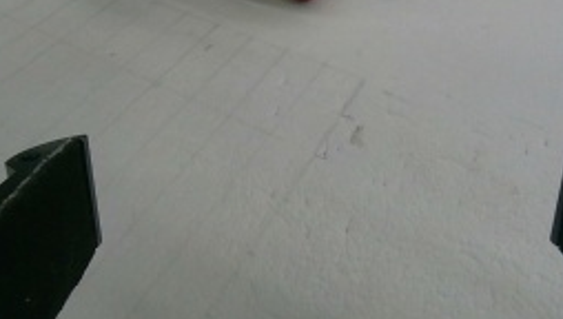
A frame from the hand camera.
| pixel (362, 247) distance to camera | 16 cm |
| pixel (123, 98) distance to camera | 20 cm |
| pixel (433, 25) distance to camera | 23 cm |
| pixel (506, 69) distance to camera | 22 cm |
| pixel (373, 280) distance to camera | 15 cm |
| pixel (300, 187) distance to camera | 17 cm |
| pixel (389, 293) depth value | 15 cm |
